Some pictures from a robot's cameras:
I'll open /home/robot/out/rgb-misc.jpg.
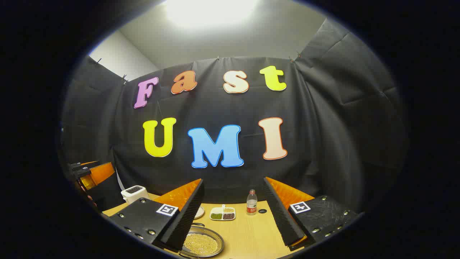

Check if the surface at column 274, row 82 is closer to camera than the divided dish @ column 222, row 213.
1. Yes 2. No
2. No

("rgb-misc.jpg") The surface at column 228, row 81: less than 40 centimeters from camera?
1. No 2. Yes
1. No

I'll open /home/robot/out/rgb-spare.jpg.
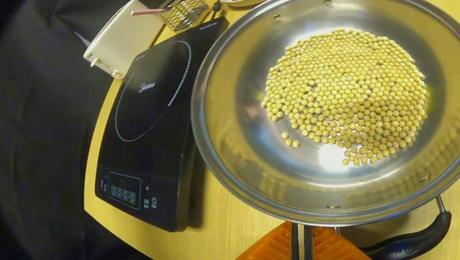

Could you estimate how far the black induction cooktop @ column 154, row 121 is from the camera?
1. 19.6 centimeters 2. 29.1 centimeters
2. 29.1 centimeters

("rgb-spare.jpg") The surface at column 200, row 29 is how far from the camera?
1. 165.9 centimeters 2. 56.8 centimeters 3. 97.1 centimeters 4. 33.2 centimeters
4. 33.2 centimeters

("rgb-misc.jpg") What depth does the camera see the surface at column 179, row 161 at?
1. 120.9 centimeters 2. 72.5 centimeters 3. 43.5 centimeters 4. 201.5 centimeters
2. 72.5 centimeters

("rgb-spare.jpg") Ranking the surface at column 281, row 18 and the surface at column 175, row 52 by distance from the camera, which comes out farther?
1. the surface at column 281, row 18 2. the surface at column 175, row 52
2. the surface at column 175, row 52

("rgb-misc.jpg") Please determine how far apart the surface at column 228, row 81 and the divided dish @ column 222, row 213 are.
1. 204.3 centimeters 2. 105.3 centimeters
2. 105.3 centimeters

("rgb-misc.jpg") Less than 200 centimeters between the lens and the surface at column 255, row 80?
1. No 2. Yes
2. Yes

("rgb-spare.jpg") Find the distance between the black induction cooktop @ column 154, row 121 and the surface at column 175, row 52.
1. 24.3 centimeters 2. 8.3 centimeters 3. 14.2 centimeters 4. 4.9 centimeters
3. 14.2 centimeters

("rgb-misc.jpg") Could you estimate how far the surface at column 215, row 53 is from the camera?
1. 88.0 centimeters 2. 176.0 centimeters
2. 176.0 centimeters

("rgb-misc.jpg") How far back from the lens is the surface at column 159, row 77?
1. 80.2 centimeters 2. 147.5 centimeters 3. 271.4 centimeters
1. 80.2 centimeters

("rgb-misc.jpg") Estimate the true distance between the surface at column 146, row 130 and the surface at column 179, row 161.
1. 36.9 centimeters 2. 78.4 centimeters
1. 36.9 centimeters

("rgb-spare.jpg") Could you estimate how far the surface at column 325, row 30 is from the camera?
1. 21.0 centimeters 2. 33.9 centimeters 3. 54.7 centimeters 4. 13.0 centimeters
1. 21.0 centimeters

